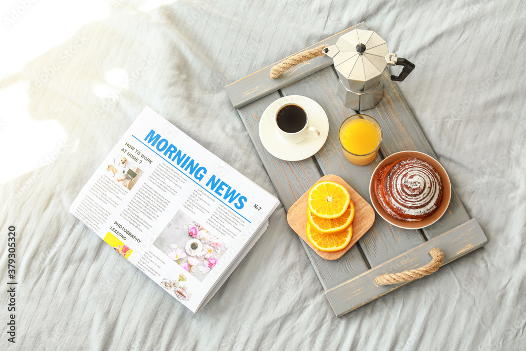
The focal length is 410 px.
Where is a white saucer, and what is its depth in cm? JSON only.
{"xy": [288, 147], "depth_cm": 86.5}
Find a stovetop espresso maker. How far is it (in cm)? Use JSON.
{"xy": [363, 67], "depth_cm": 75.0}
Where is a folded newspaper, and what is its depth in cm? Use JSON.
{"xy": [173, 210], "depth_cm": 87.4}
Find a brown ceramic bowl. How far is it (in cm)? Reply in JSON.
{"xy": [440, 208], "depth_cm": 79.6}
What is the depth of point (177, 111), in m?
0.913
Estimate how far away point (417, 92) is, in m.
0.881
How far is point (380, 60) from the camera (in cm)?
75.6
